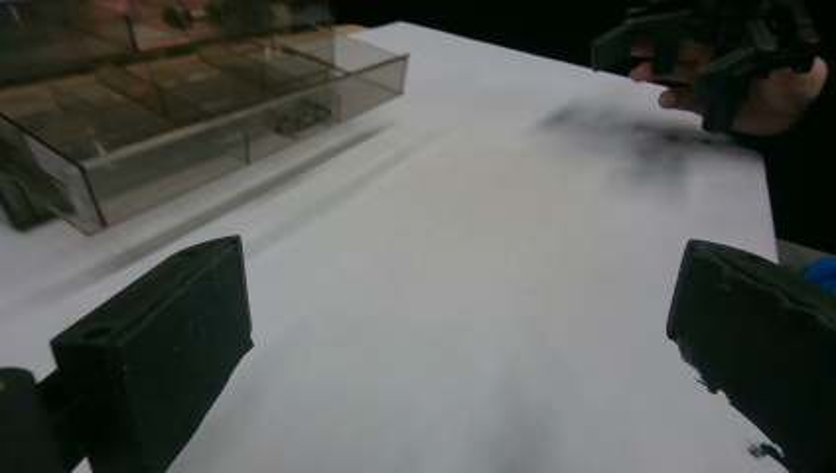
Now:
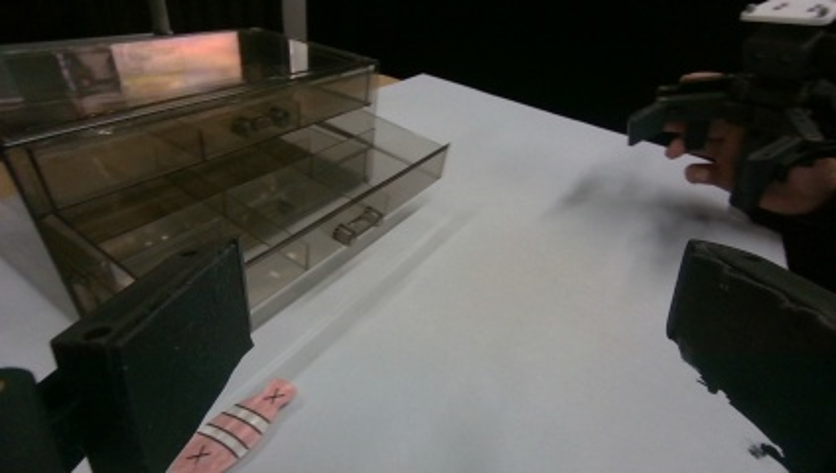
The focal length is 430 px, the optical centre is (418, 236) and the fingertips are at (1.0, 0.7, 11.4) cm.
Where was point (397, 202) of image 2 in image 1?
[351, 110]
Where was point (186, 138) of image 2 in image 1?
[109, 21]
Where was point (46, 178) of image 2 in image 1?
out of view
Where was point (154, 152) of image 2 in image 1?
[71, 30]
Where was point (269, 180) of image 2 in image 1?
[215, 86]
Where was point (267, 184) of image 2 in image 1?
[212, 87]
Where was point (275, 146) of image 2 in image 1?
[220, 48]
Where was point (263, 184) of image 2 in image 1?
[209, 89]
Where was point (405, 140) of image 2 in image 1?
[363, 53]
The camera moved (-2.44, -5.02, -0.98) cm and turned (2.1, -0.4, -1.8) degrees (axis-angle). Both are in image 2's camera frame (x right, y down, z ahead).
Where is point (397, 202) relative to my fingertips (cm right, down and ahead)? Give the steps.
Match in image 1: (351, 110)
Lens distortion: small
With the camera's turn undone = (351, 110) rotated by (-2.1, 0.4, 1.8) degrees = (358, 125)
Disparity in y = 125 - 202 = -77 px
Pixels from centre = 125 - 236 = -111 px
Depth = (focal length * move down - pixels from centre * move ahead) / disparity = (430 * (-5.02) - (-111) * (-0.98)) / (-77) = (-2158.6 - 108.78) / (-77) = -2267.38 / (-77) = 29.4 cm
Right of the camera = (x - centre x) * depth / focal length = (397 - 418) * 29.4 / 430 = -1.4 cm
Down from the camera = (y - centre y) * depth / focal length = (202 - 236) * 29.4 / 430 = -2.3 cm
Offset = (right, down, depth) - fingertips = (-1.4, -2.3, 29.4) - (1.0, 0.7, 11.4) = (-2.4, -3.0, 18.0) cm
Between the fingers? no
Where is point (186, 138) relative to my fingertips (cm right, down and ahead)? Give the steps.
Match in image 1: (109, 21)
Lens distortion: small
With the camera's turn undone = (109, 21) rotated by (-2.1, 0.4, 1.8) degrees = (125, 32)
Disparity in y = 32 - 138 = -106 px
Pixels from centre = 32 - 236 = -204 px
Depth = (focal length * move down - pixels from centre * move ahead) / disparity = (430 * (-5.02) - (-204) * (-0.98)) / (-106) = (-2158.6 - 199.92) / (-106) = -2358.52 / (-106) = 22.3 cm
Right of the camera = (x - centre x) * depth / focal length = (186 - 418) * 22.3 / 430 = -12.0 cm
Down from the camera = (y - centre y) * depth / focal length = (138 - 236) * 22.3 / 430 = -5.1 cm
Offset = (right, down, depth) - fingertips = (-12.0, -5.1, 22.3) - (1.0, 0.7, 11.4) = (-13.0, -5.8, 10.9) cm
Between the fingers? no
